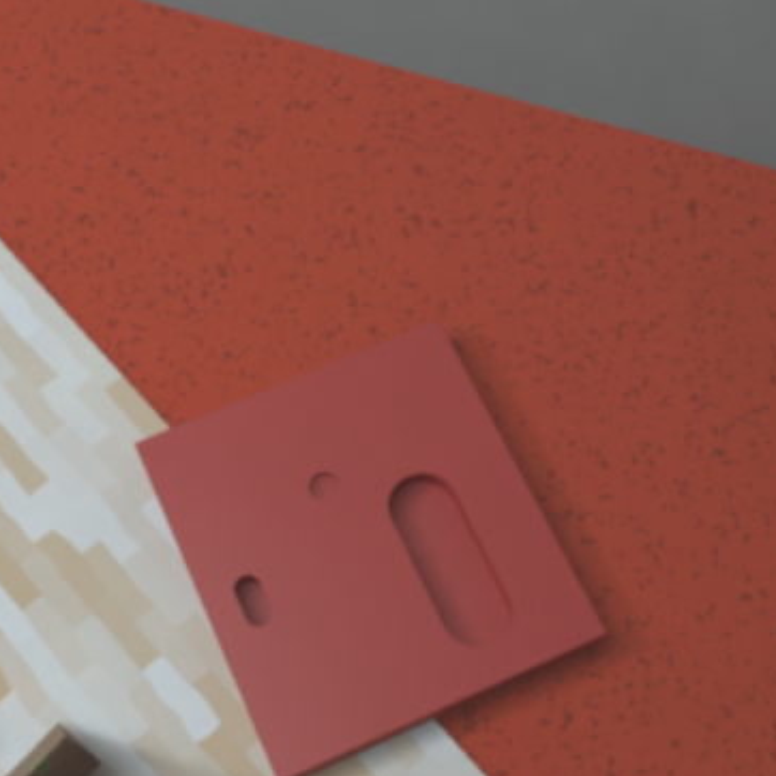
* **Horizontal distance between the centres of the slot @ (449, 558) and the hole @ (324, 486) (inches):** 2.1
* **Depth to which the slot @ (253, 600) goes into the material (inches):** 0.4
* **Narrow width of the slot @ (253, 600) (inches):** 0.4
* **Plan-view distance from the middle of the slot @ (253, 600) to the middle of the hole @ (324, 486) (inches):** 2.0
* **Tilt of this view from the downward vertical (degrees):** 26
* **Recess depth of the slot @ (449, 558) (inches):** 0.4
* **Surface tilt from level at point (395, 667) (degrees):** 0
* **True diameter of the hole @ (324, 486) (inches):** 0.5
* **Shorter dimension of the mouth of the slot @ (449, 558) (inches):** 1.0
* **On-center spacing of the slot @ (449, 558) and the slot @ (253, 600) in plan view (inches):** 2.9
